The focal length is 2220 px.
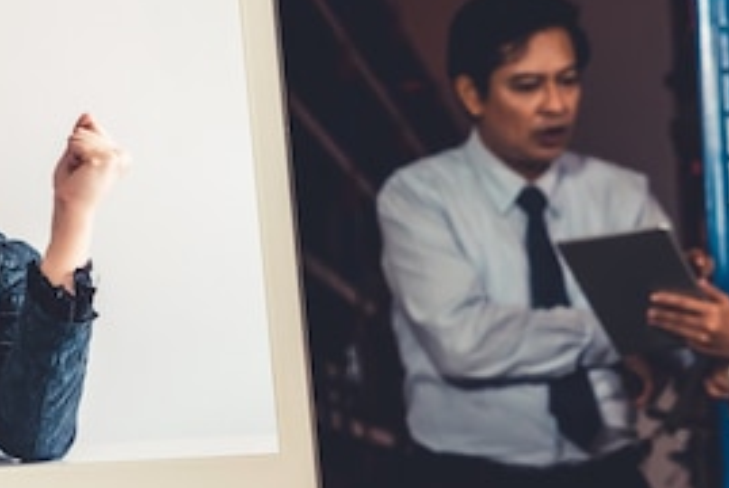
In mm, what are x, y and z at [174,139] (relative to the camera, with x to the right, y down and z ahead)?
(-140, -77, 1635)

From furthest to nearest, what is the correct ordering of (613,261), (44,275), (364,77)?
(364,77) → (613,261) → (44,275)

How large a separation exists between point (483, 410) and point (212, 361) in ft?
7.64

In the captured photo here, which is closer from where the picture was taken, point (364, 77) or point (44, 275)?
point (44, 275)

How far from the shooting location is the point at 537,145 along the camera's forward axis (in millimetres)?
4102

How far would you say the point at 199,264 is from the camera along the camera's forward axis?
1.62 metres

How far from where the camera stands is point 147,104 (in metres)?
1.63

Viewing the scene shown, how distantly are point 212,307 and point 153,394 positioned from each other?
0.08 meters

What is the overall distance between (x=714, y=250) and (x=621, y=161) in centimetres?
711

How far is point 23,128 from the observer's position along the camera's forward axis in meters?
1.60

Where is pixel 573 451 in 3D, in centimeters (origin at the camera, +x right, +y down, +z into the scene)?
(36, 36, 388)

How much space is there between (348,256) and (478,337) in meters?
4.18

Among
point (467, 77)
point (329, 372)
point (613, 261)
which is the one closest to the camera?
point (613, 261)

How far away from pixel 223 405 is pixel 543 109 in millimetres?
2557

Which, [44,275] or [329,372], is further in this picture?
[329,372]

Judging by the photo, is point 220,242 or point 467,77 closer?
point 220,242

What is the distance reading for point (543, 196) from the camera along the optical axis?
4089 mm

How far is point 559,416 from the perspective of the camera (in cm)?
388

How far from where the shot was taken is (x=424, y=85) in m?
10.6

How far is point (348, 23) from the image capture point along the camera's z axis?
8696 mm

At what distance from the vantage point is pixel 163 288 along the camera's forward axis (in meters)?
1.61

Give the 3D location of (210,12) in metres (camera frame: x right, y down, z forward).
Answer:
(-0.12, -0.17, 1.67)

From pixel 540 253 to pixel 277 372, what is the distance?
2.46 meters
